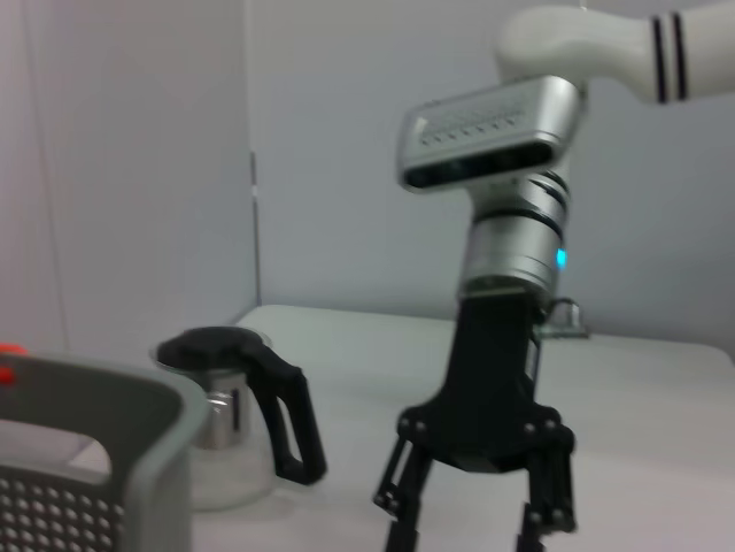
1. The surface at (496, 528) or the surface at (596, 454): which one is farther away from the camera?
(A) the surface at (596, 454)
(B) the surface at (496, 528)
(A) the surface at (596, 454)
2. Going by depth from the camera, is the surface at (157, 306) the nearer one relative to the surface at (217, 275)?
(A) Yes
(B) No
(A) Yes
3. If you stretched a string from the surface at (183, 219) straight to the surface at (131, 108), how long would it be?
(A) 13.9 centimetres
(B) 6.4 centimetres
(A) 13.9 centimetres
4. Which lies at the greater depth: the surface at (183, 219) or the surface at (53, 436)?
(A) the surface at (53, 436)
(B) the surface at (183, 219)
(B) the surface at (183, 219)
